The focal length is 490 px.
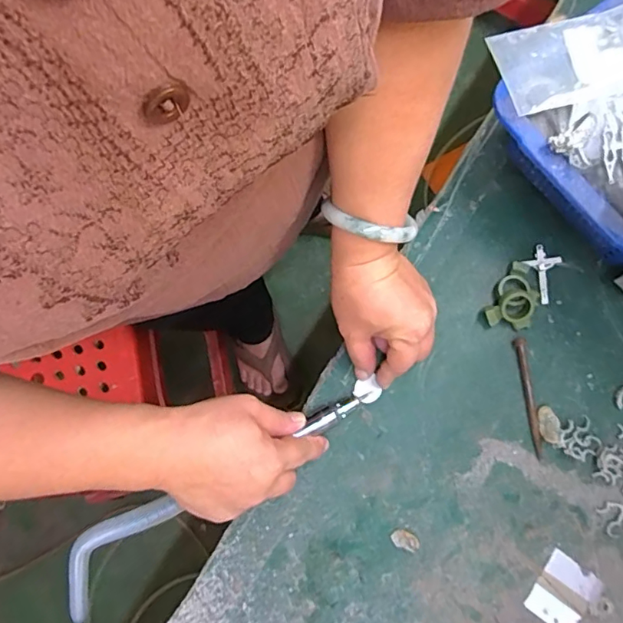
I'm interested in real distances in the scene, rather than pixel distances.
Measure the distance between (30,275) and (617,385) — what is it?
1.360ft

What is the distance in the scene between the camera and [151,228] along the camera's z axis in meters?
0.157

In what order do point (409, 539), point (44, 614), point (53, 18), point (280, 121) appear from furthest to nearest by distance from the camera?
1. point (44, 614)
2. point (409, 539)
3. point (280, 121)
4. point (53, 18)

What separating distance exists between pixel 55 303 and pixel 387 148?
193 millimetres

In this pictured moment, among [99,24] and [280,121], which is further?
[280,121]

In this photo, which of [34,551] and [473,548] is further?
[34,551]

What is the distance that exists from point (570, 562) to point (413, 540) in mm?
117

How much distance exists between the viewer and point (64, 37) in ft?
0.360

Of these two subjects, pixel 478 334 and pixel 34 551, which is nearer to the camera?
pixel 478 334

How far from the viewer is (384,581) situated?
371 mm

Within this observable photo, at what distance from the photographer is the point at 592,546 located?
0.372 m

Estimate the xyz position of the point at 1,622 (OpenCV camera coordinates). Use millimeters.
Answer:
(-650, 653, 1035)

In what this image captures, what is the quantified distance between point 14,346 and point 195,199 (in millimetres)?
76

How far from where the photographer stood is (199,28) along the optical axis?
4.59 inches

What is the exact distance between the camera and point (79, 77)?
116mm

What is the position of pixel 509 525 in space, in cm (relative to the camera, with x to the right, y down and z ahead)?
(15.2, 16.3, 37.7)

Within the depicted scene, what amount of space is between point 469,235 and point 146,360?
1.576 feet

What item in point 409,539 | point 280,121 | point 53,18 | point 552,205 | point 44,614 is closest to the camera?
point 53,18

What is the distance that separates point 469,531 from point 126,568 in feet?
2.961

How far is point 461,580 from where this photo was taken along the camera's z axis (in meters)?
0.370

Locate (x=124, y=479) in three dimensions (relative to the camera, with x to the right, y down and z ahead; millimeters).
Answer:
(-115, 104, 303)

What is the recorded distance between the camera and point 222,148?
153 millimetres

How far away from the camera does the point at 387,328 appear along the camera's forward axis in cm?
34.3
